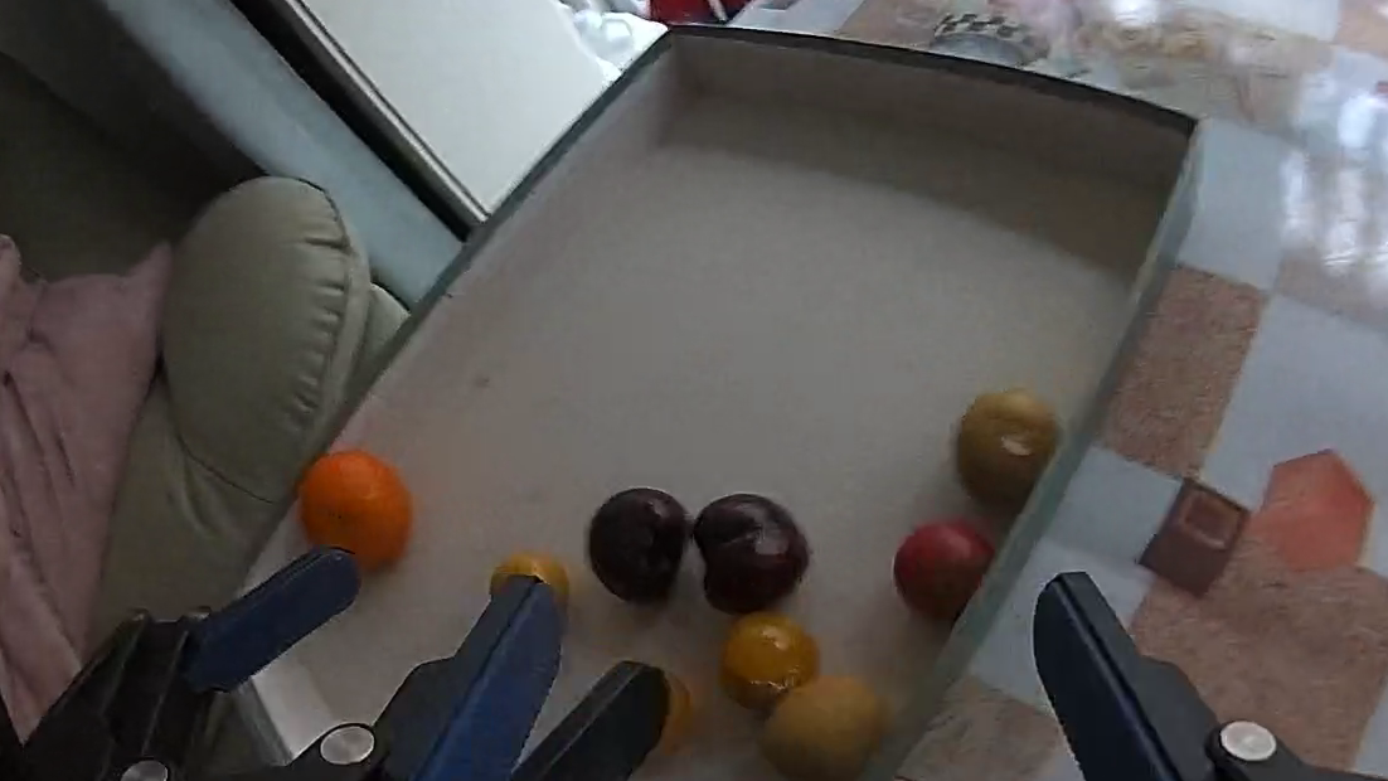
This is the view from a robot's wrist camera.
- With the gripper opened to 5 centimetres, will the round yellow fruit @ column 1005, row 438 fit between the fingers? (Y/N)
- Y
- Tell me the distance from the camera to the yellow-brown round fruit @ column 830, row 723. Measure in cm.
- Roughly 14.6 centimetres.
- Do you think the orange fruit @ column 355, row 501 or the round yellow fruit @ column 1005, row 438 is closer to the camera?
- the round yellow fruit
